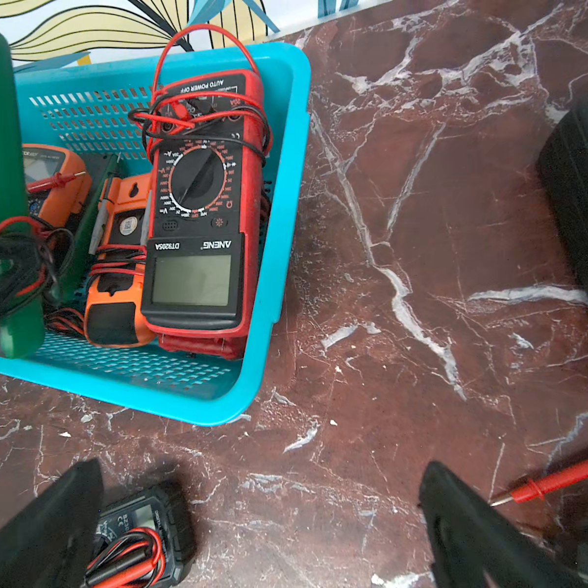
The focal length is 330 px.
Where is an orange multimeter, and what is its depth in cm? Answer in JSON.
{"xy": [114, 321], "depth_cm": 29.7}
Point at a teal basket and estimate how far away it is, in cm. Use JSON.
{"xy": [75, 103], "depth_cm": 33.9}
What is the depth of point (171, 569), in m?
0.247
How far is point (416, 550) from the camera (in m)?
0.234
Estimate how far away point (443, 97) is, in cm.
31.9
